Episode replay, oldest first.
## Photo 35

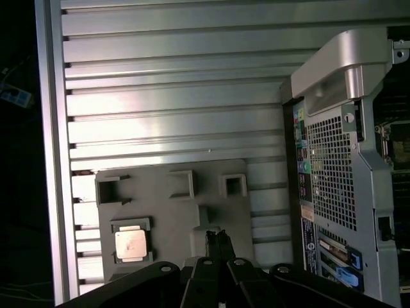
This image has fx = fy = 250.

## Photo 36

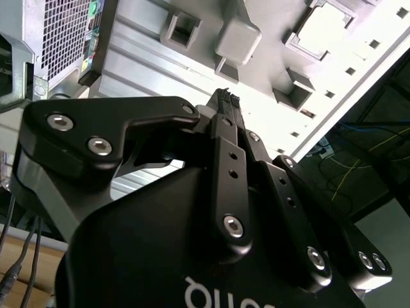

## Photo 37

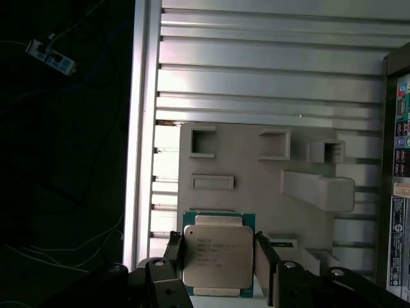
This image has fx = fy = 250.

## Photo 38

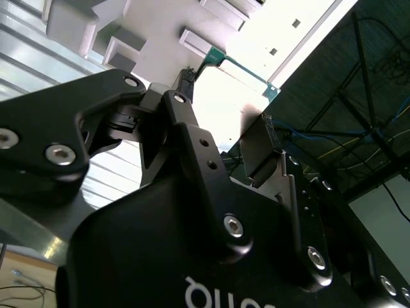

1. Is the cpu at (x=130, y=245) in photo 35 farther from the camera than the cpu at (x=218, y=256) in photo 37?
yes
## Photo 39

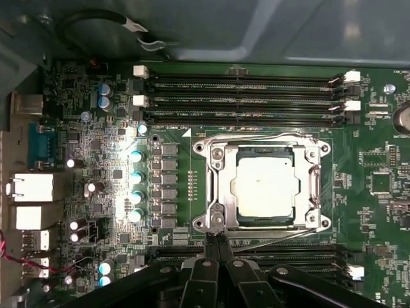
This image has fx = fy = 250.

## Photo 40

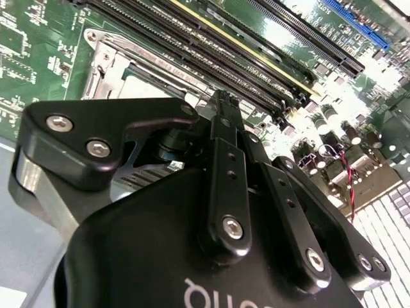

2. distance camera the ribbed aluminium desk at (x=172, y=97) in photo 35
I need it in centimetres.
37.4 cm
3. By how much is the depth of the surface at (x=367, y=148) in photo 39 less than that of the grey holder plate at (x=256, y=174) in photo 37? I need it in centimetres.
15.4 cm
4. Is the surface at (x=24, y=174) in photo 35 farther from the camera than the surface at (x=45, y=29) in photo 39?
yes
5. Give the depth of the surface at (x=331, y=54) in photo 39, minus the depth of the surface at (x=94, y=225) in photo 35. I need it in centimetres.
-19.1 cm
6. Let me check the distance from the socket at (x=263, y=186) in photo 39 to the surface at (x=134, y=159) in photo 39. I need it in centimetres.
9.4 cm
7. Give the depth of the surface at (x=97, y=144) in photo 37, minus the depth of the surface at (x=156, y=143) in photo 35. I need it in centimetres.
82.3 cm
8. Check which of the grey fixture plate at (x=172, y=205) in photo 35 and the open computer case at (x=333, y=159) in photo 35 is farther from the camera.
the grey fixture plate
